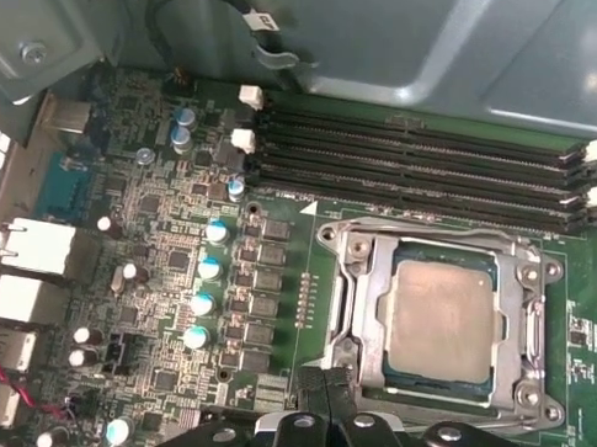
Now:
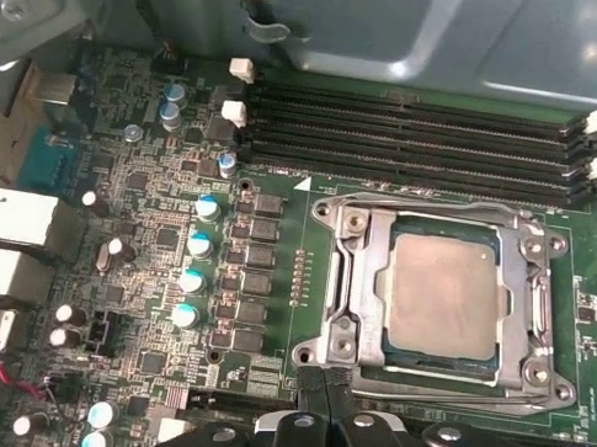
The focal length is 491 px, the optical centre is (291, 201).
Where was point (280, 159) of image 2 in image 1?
[287, 184]
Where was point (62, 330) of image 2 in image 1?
[80, 352]
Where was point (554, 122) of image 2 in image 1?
[555, 149]
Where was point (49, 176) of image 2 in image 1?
[65, 200]
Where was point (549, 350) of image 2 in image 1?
[541, 373]
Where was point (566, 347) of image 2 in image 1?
[557, 370]
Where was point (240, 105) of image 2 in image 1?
[249, 133]
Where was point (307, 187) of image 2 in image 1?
[313, 211]
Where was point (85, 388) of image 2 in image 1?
[102, 404]
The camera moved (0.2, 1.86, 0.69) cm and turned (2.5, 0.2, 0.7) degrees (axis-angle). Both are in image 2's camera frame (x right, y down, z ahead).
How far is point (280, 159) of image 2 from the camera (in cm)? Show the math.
In image 1: (287, 184)
Lens distortion: small
Without the rotation = (287, 184) rotated by (-2.5, -0.2, -0.7) degrees = (285, 205)
Shift in y = 205 - 159 = 46 px
Pixels from centre = 205 - 201 = 4 px
Depth = (focal length · move down - pixels from centre · move ahead) / shift = (491 · 1.86 - 4 · 0.69) / 46 = (913.26 - 2.76) / 46 = 910.5 / 46 = 19.8 cm
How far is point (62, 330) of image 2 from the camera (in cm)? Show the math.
In image 1: (80, 352)
Lens distortion: small
Without the rotation = (80, 352) rotated by (-2.5, -0.2, -0.7) degrees = (77, 379)
Shift in y = 379 - 330 = 49 px
Pixels from centre = 379 - 201 = 178 px
Depth = (focal length · move down - pixels from centre · move ahead) / shift = (491 · 1.86 - 178 · 0.69) / 49 = (913.26 - 122.82) / 49 = 790.44 / 49 = 16.1 cm
